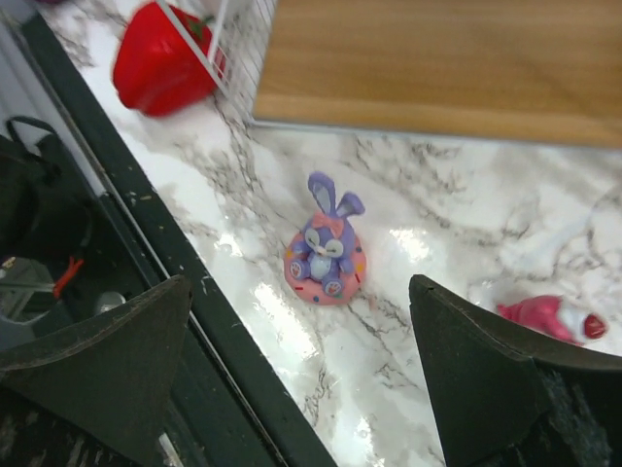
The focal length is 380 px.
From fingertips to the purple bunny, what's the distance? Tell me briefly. The distance separating the purple bunny from the fingertips is 10.9 cm.
